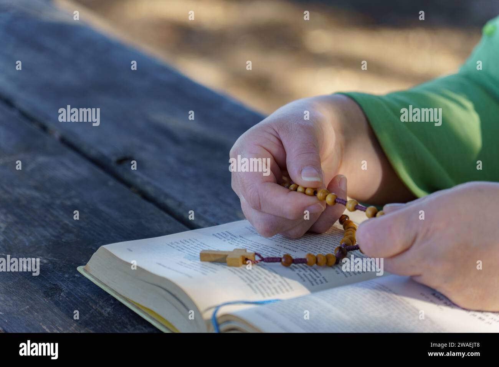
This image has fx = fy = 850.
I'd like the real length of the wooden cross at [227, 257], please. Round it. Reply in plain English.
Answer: Tip to tip, the wooden cross at [227, 257] measures about 0.03 m.
